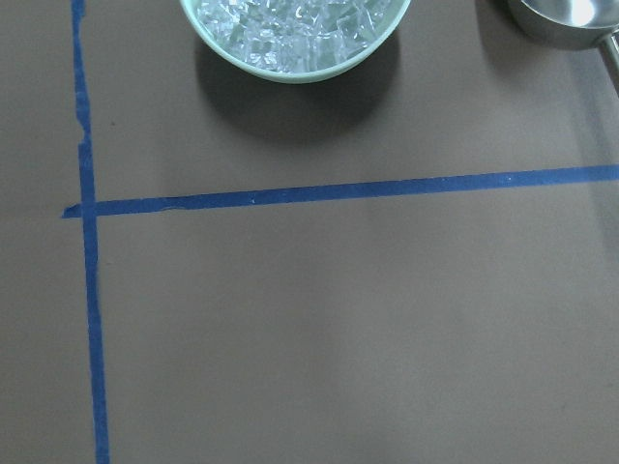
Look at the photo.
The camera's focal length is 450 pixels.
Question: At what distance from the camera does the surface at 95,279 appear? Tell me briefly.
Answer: Approximately 30.5 centimeters.

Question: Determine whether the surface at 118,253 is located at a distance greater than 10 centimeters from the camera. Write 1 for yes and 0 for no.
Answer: 1

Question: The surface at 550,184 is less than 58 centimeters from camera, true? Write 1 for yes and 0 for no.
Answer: 1

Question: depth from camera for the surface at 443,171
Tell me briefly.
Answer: 29.5 centimeters from the camera.

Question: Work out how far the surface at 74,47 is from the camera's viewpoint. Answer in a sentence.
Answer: The camera is 30.6 centimeters from the surface at 74,47.

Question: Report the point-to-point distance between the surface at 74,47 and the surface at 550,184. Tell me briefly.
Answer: Straight line: 33.2 centimeters.

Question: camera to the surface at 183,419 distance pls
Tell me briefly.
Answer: About 30.2 centimeters.

